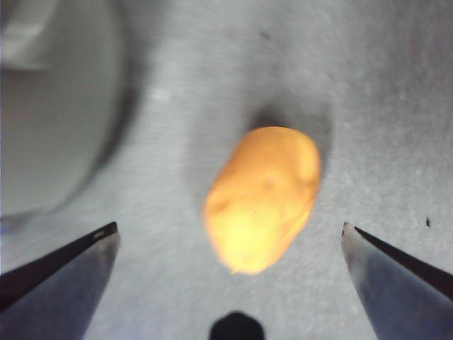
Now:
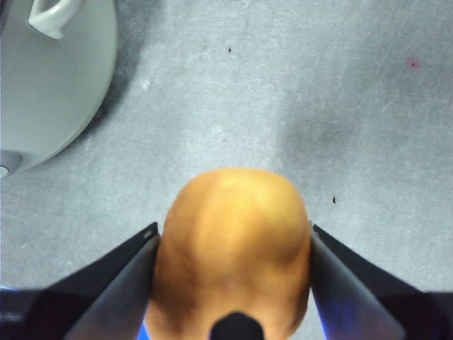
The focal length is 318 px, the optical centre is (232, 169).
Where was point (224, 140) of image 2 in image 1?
hidden
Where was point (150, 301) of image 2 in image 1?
moved
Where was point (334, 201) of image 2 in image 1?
[428, 224]
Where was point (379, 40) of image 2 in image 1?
out of view
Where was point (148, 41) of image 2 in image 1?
[159, 38]
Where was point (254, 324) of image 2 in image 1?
on the gripper
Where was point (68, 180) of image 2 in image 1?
[88, 220]
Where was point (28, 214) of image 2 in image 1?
hidden
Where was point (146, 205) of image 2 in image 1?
[182, 243]
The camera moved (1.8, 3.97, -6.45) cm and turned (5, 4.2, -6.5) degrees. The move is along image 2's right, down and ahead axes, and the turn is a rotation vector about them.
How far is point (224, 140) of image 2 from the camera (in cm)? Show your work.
Same point in image 1: hidden, so can't triangulate
Estimated depth ≈ 29.6 cm
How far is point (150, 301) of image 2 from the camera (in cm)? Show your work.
Same point in image 1: it moved, so can't triangulate
Estimated depth ≈ 11.1 cm
